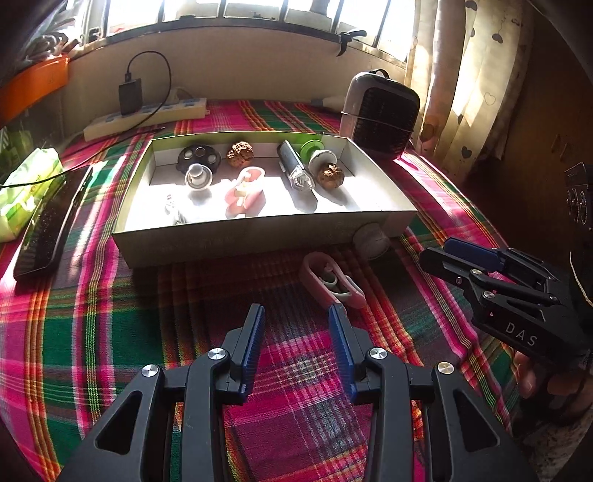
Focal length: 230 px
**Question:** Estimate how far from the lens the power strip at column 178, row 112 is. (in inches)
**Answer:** Around 12.1 inches.

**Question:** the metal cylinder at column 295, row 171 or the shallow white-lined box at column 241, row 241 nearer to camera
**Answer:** The shallow white-lined box.

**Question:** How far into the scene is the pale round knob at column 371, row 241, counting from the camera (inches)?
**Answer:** Around 6.6 inches.

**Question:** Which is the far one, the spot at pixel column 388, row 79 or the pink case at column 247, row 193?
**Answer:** The spot at pixel column 388, row 79.

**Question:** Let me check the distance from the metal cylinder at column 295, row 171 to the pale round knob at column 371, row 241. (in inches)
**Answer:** Around 3.9 inches.

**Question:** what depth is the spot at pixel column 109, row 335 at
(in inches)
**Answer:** Around 4.0 inches.

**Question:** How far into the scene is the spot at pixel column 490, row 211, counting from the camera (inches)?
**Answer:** Around 29.9 inches.

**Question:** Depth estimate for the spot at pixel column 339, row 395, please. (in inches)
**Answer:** Around 4.4 inches.

